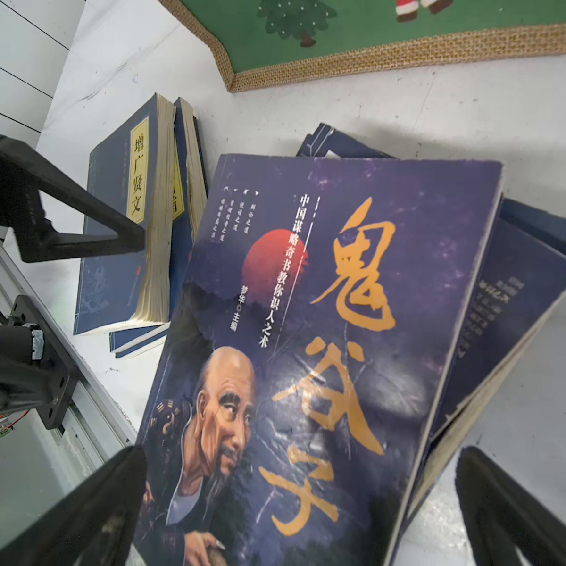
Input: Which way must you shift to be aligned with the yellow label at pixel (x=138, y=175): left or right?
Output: left
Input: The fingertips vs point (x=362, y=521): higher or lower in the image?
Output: higher
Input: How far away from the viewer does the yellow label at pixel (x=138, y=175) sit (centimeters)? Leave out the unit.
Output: 27.5
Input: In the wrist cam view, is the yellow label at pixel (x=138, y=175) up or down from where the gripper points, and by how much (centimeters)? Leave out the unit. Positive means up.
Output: +4.2
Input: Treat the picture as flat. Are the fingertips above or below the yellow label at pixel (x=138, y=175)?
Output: below
